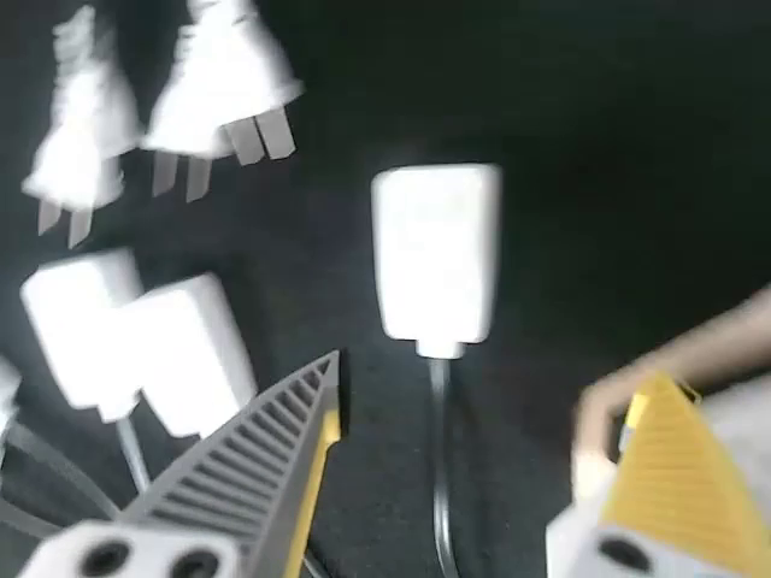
the white plug at 435,213 - width:
4cm
